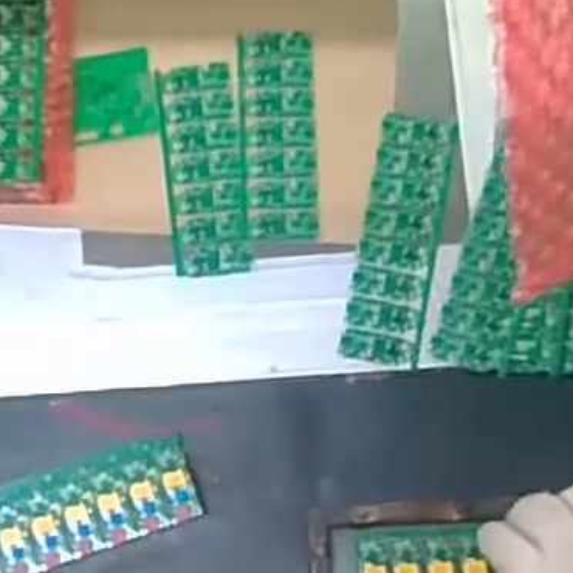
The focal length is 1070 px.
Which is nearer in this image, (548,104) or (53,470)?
(548,104)

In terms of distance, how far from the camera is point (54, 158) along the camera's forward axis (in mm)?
674

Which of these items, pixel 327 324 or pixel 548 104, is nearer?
pixel 548 104

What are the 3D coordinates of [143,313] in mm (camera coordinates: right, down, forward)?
(-88, 17, 655)

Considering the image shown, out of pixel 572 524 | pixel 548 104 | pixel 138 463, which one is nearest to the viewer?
pixel 548 104

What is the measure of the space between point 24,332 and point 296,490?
192mm

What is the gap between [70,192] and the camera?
67.4 cm

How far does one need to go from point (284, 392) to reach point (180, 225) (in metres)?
0.123

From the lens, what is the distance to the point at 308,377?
0.649 m

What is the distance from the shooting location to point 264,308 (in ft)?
2.155

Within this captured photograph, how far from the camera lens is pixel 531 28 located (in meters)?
0.309

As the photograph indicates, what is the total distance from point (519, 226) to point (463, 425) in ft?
1.041

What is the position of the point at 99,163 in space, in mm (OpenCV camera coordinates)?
(-118, -78, 678)

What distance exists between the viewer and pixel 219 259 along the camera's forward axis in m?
0.663

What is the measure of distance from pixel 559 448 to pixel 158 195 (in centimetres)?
29.1

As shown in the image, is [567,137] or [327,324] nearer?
[567,137]

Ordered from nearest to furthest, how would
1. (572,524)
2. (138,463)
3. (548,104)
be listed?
(548,104), (572,524), (138,463)

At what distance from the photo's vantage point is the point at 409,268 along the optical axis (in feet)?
2.174

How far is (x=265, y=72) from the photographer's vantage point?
692 mm

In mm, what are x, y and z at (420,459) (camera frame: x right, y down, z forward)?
(81, 104, 644)

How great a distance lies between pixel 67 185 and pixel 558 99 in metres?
0.409

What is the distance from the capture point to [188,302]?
2.155 feet

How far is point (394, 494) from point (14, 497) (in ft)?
0.750
